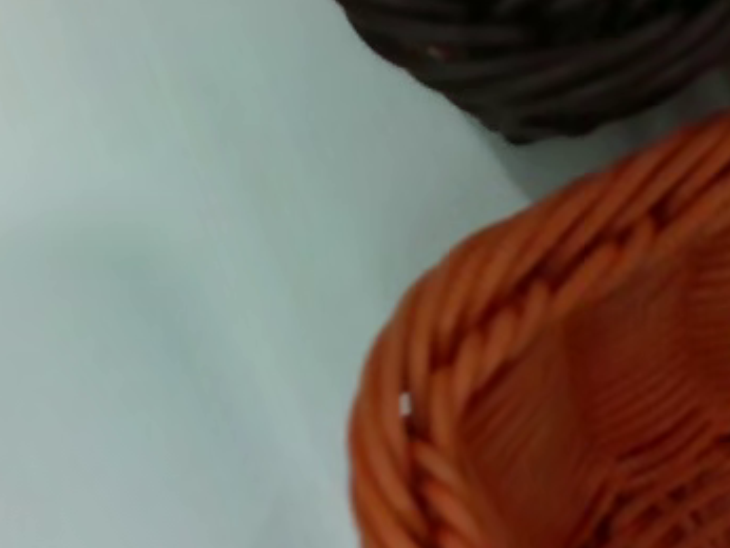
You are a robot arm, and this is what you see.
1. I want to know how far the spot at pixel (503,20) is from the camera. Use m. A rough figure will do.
Close to 0.17 metres.
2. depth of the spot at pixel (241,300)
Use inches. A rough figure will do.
I'd estimate 10 inches.
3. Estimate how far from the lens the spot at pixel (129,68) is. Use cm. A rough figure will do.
It's about 27 centimetres away.
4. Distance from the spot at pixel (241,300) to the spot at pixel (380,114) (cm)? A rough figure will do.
5 centimetres
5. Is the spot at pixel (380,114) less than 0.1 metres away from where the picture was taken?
no
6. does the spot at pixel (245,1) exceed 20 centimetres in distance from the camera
yes
